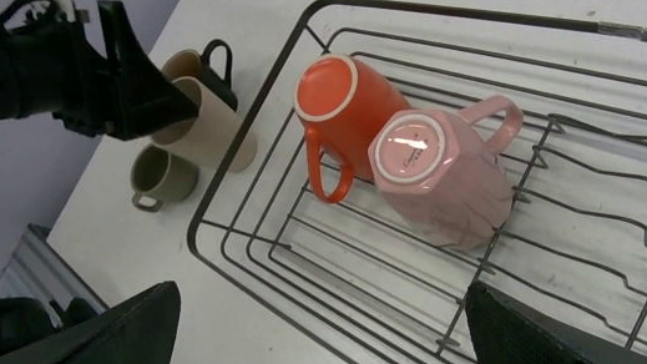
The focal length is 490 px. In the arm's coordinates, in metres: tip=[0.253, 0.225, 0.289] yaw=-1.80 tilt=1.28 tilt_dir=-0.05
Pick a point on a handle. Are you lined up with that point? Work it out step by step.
Handle: at (490, 106)
Going straight down, the gripper lands at: (503, 352)
Offset right in the picture ≈ 0.028 m, ignoring height (the point only appears left of the landing spot because of the viewpoint)
Offset up in the picture ≈ 0.153 m
Picture right, in the arm's axes = (cos(yaw), sin(yaw)) = (cos(-1.80), sin(-1.80)) = (-0.227, -0.974)
Picture up, in the arm's axes = (-sin(yaw), cos(yaw)) = (0.974, -0.227)
Move = offset right × picture right + offset up × picture up = 0.028 × (-0.227, -0.974) + 0.153 × (0.974, -0.227) = (0.143, -0.062) m
Target = tip + move = (0.253, 0.225) + (0.143, -0.062) = (0.396, 0.163) m
Distance to move = √(0.143² + (-0.062)²) = 0.156 m
Lined up (within 0.02 m)? 0.156 ≥ 0.02, so no
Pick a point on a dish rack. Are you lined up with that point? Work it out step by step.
Dish rack: at (603, 243)
Going straight down, the gripper lands at: (503, 352)
Offset right in the picture ≈ 0.080 m
Offset up in the picture ≈ 0.074 m
Picture right, in the arm's axes = (cos(yaw), sin(yaw)) = (cos(-1.80), sin(-1.80)) = (-0.227, -0.974)
Picture up, in the arm's axes = (-sin(yaw), cos(yaw)) = (0.974, -0.227)
Move = offset right × picture right + offset up × picture up = 0.080 × (-0.227, -0.974) + 0.074 × (0.974, -0.227) = (0.054, -0.095) m
Target = tip + move = (0.253, 0.225) + (0.054, -0.095) = (0.307, 0.130) m
Distance to move = √(0.054² + (-0.095)²) = 0.109 m
Lined up (within 0.02 m)? 0.109 ≥ 0.02, so no
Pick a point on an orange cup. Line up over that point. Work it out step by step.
Orange cup: at (345, 100)
Going straight down, the gripper lands at: (503, 352)
Offset right in the picture ≈ -0.065 m
Offset up in the picture ≈ 0.171 m
Picture right, in the arm's axes = (cos(yaw), sin(yaw)) = (cos(-1.80), sin(-1.80)) = (-0.227, -0.974)
Picture up, in the arm's axes = (-sin(yaw), cos(yaw)) = (0.974, -0.227)
Move = offset right × picture right + offset up × picture up = -0.065 × (-0.227, -0.974) + 0.171 × (0.974, -0.227) = (0.181, 0.024) m
Target = tip + move = (0.253, 0.225) + (0.181, 0.024) = (0.434, 0.249) m
Distance to move = √(0.181² + 0.024²) = 0.183 m
Lined up to begin with (within 0.02 m)? 0.183 ≥ 0.02, so no
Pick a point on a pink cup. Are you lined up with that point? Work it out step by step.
Pink cup: at (436, 173)
Going straight down, the gripper lands at: (503, 352)
Offset right in the picture ≈ -0.001 m
Offset up in the picture ≈ 0.094 m
Picture right, in the arm's axes = (cos(yaw), sin(yaw)) = (cos(-1.80), sin(-1.80)) = (-0.227, -0.974)
Picture up, in the arm's axes = (-sin(yaw), cos(yaw)) = (0.974, -0.227)
Move = offset right × picture right + offset up × picture up = -0.001 × (-0.227, -0.974) + 0.094 × (0.974, -0.227) = (0.092, -0.020) m
Target = tip + move = (0.253, 0.225) + (0.092, -0.020) = (0.345, 0.205) m
Distance to move = √(0.092² + (-0.020)²) = 0.094 m
Lined up (within 0.02 m)? 0.094 ≥ 0.02, so no
